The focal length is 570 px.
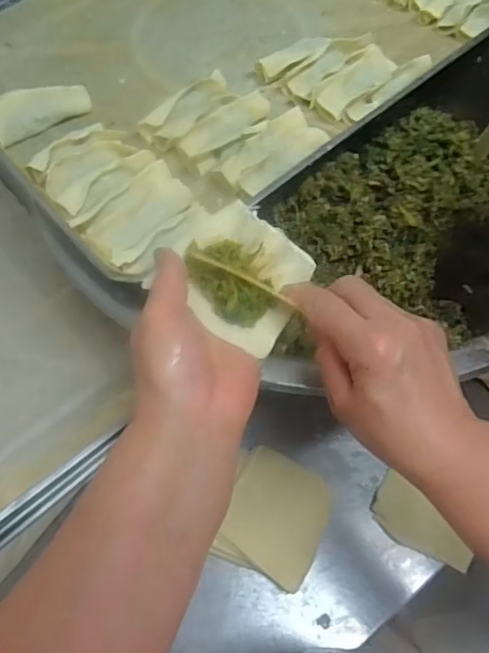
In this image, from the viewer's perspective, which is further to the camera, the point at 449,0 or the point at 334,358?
the point at 449,0

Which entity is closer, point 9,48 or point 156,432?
point 156,432

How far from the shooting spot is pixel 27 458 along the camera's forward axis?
1.632ft

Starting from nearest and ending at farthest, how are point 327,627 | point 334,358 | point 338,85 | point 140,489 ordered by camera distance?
point 140,489 → point 334,358 → point 327,627 → point 338,85

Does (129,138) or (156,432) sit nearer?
(156,432)

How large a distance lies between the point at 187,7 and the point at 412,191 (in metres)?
0.332

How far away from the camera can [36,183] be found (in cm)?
46.9

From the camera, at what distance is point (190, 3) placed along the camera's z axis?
2.067ft

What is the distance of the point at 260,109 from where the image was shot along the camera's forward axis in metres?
0.528

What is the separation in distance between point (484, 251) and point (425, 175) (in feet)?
0.355

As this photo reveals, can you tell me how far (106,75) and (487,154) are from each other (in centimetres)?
42.8

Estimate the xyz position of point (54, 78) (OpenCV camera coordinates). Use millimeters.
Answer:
(-196, -255, 566)

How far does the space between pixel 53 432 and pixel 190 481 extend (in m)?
0.250

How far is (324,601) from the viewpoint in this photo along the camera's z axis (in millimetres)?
512

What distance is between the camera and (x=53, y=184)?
48.0 cm

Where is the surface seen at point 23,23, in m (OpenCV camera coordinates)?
(-0.239, -0.327, 0.590)

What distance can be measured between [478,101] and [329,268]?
310 millimetres

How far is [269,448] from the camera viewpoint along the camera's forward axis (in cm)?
56.1

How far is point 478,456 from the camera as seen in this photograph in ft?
1.062

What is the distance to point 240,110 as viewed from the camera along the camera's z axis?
518 mm

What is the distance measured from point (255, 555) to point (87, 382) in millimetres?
217

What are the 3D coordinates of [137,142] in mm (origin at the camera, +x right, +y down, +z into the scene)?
(-104, -179, 541)

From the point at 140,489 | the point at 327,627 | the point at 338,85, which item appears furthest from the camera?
the point at 338,85
